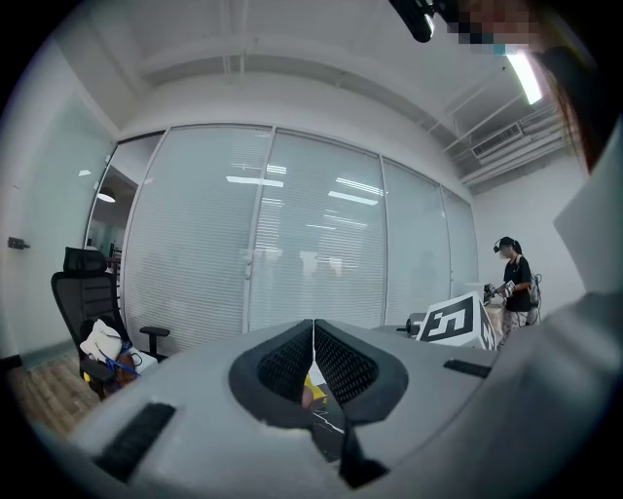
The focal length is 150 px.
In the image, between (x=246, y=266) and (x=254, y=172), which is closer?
(x=246, y=266)

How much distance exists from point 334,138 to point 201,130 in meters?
1.246

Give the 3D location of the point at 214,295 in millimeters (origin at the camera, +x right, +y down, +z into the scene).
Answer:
(-641, 314, 842)

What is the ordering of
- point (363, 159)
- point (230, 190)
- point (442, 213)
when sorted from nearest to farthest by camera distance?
point (230, 190) < point (363, 159) < point (442, 213)

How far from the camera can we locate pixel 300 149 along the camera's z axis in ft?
3.660

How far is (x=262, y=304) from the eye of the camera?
0.908 m

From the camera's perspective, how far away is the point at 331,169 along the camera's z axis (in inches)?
45.52

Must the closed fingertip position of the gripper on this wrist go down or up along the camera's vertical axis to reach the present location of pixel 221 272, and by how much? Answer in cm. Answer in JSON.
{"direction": "down", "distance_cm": 10.5}

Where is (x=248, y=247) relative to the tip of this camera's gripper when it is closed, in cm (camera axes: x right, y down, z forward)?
(-42.5, -6.2, 81.6)

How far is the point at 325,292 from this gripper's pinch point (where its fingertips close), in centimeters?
94.5

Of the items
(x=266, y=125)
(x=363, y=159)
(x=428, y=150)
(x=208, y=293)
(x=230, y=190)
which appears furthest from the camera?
(x=428, y=150)

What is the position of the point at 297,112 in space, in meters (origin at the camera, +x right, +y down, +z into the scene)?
(-0.144, -1.359, 1.155)

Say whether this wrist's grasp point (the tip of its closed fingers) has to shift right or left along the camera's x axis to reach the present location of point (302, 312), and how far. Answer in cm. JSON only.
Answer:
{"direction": "left", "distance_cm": 7.3}

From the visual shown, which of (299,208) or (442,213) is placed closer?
(299,208)

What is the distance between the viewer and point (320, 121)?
120.0 centimetres

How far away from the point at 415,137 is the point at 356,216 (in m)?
1.785

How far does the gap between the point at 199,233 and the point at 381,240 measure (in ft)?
4.579

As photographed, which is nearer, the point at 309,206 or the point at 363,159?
the point at 309,206

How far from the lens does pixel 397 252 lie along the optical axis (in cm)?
119.7

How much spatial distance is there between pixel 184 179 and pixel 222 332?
1166 millimetres

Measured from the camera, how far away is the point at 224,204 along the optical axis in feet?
3.035

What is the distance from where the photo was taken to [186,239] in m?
0.834

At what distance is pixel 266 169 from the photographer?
3.361 ft

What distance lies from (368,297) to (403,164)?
1476mm

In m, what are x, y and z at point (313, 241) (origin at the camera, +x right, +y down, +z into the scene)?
(0.015, -0.051, 1.042)

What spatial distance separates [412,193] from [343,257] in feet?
3.639

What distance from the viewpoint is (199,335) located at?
775 millimetres
